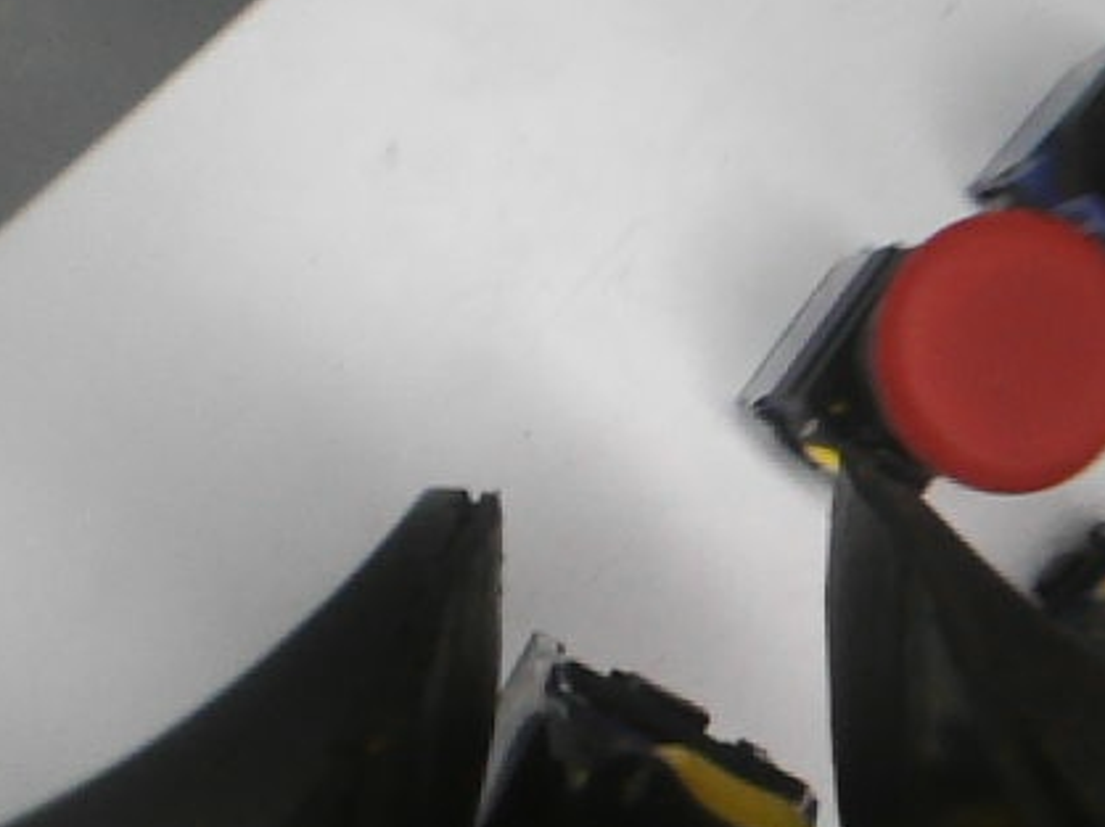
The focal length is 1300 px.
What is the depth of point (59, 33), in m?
0.985
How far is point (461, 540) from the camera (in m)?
0.100
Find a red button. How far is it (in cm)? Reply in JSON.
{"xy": [1005, 326], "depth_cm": 17.6}
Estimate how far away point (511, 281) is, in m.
0.239
